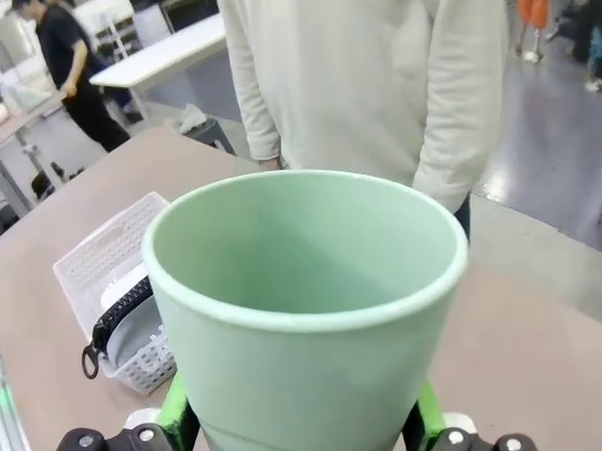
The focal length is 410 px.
Say the depth of point (577, 212). Tell me briefly.
Roughly 163.7 cm.
distance from point (577, 212) to point (573, 287)? Tell me briefly.
Around 47.2 cm.
quick check: point (18, 244) or point (201, 221) closer to cam? Tell me briefly.
That's point (201, 221).
Distance from camera: which is greater, point (321, 325) or point (573, 287)? Tell me briefly.
Point (573, 287) sits farther back.
How far off is point (18, 244) from point (541, 436)? Tell me briefly.
Just about 104.9 cm.
In terms of distance from the camera, does point (541, 436) exceed point (125, 73)? Answer yes or no.
no
How far are point (201, 221) and point (125, 73) from each other? Tell me briefly.
That's roughly 197.4 cm.
